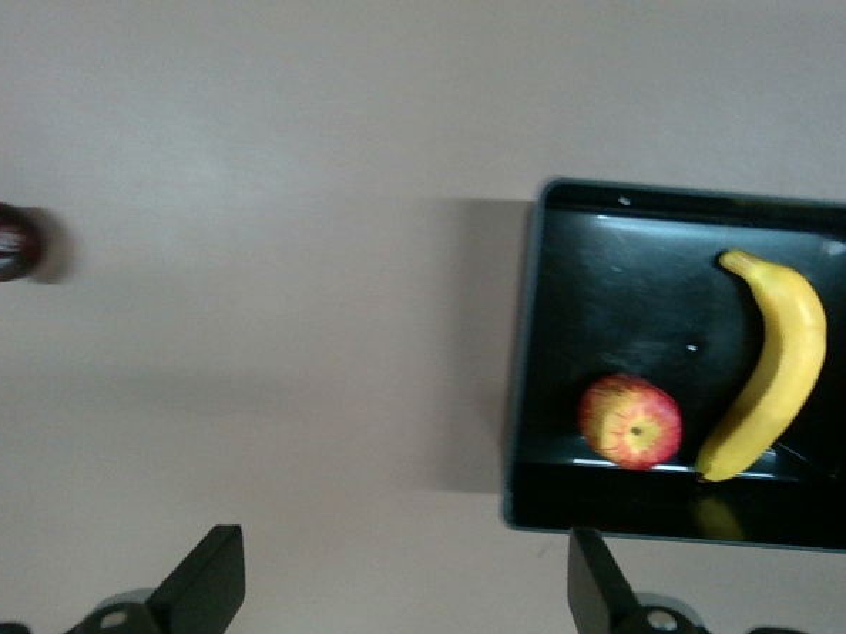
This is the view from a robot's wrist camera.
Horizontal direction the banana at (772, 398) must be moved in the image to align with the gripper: left.
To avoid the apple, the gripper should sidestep left.
